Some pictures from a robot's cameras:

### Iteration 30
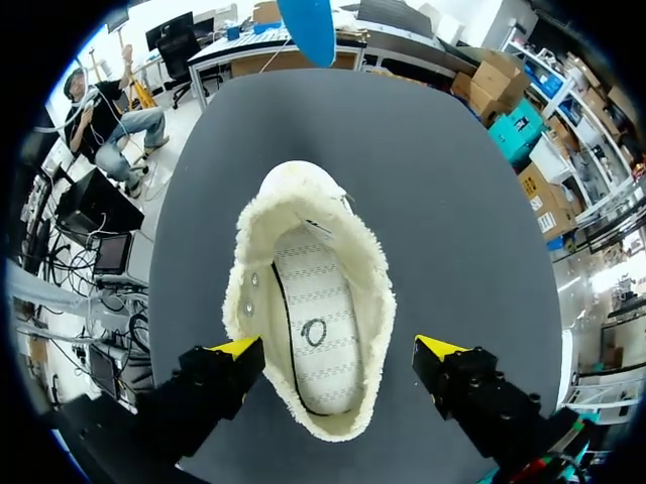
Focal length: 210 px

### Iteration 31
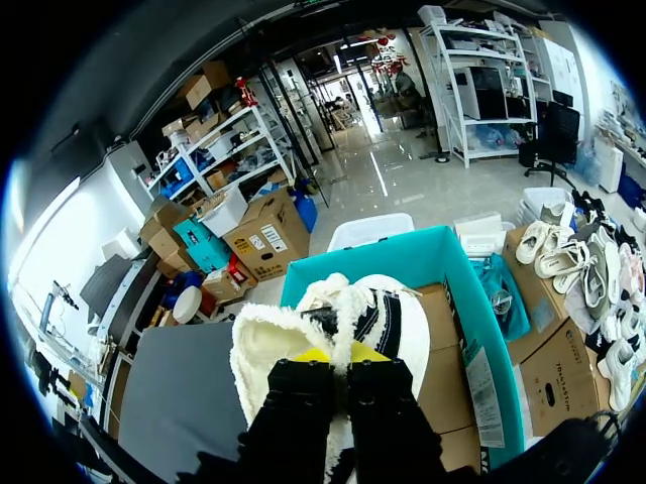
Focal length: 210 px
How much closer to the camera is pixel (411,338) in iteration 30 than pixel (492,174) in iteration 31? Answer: 1.521 m.
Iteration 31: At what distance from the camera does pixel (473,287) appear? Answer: 0.187 m.
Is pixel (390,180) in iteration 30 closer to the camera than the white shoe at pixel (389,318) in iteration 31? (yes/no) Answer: No.
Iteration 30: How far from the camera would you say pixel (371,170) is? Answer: 0.267 m.
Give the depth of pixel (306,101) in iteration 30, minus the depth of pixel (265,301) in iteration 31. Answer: -1.290 m.
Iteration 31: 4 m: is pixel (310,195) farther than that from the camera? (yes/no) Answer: No.
